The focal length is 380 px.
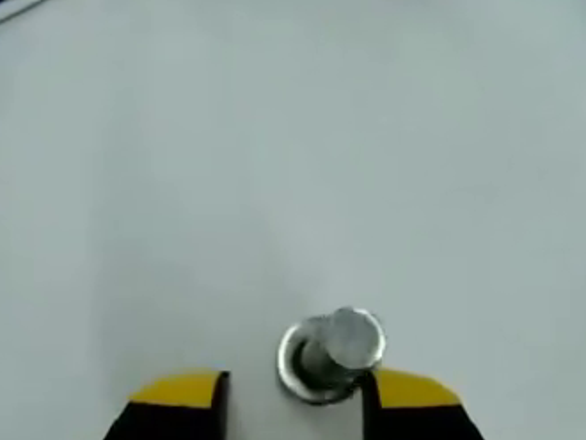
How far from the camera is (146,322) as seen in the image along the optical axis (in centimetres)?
15.3

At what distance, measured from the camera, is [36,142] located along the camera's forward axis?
196mm

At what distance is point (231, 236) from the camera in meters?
0.175

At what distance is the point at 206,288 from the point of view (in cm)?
16.3

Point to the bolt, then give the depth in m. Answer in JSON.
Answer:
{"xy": [331, 350], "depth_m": 0.091}

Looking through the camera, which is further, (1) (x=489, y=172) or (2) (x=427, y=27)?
(2) (x=427, y=27)

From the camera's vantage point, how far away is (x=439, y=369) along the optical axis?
0.150 metres

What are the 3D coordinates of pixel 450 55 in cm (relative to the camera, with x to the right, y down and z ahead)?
(12.4, -12.7, 25.7)

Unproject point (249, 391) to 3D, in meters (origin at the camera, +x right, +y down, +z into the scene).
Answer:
(-0.017, 0.070, 0.143)

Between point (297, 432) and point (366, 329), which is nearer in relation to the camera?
point (366, 329)

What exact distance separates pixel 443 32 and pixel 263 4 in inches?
6.00

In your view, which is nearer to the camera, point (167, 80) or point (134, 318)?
point (134, 318)

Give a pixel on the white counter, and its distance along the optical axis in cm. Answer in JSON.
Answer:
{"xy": [322, 94], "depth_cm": 22.3}

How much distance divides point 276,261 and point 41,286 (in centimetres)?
11.8

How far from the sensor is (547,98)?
9.75 inches

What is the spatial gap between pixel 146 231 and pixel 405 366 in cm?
13.5

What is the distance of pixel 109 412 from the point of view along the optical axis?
13.2 centimetres

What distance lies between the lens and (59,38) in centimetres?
24.8

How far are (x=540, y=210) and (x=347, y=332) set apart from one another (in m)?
0.174
